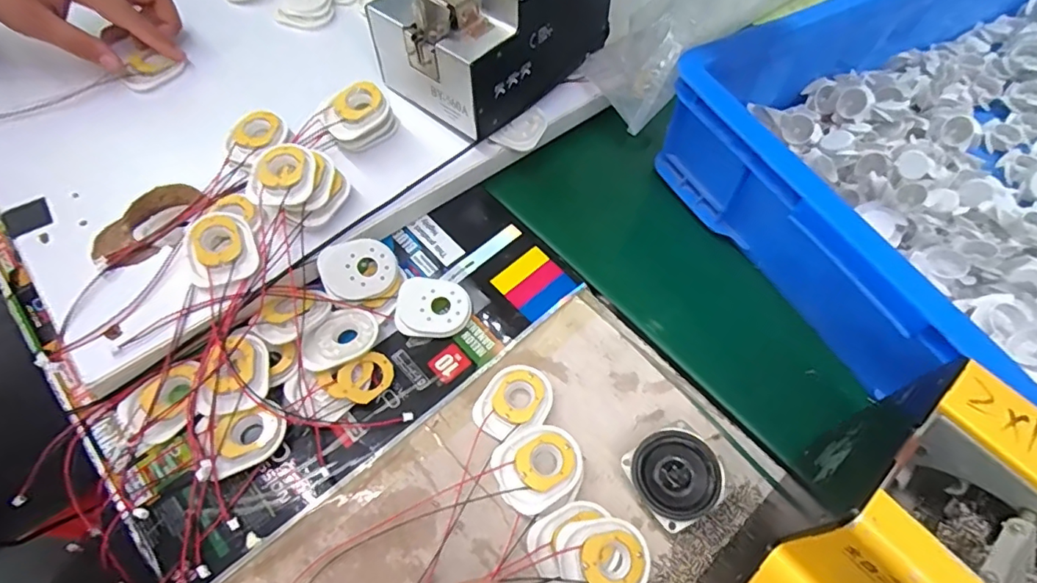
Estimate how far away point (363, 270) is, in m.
0.417
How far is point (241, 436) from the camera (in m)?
0.358
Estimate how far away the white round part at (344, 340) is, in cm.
40.2
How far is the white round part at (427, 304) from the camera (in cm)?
42.5
